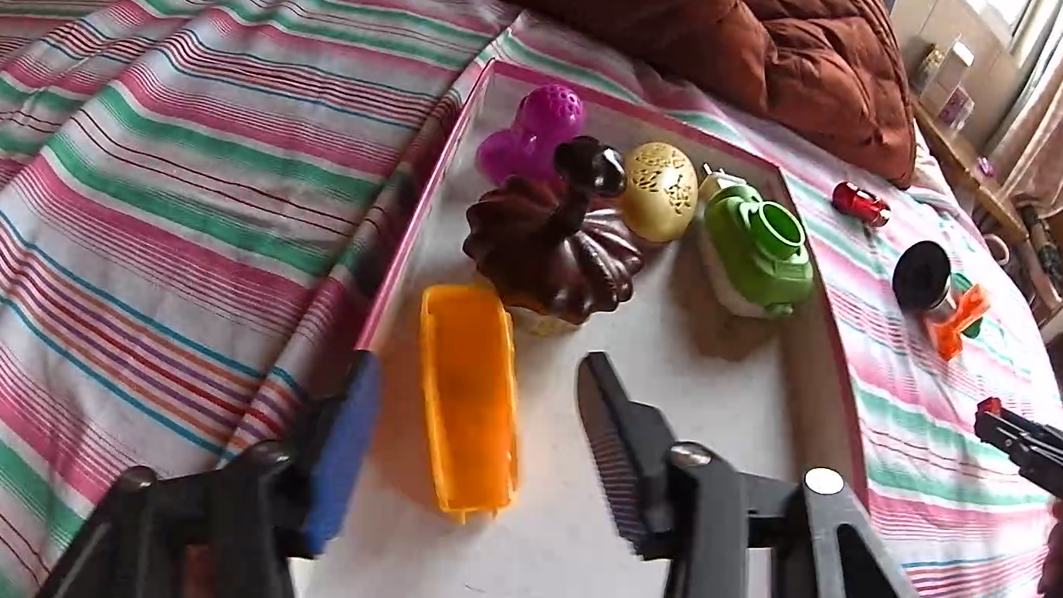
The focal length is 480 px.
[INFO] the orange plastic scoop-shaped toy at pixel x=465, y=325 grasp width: 25mm.
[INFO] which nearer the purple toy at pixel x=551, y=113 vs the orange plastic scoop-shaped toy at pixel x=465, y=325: The orange plastic scoop-shaped toy.
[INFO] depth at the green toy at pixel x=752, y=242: 182mm.
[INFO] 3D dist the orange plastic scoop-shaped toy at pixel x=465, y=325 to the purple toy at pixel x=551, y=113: 110mm.
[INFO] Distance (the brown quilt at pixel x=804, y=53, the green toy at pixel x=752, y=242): 347mm.
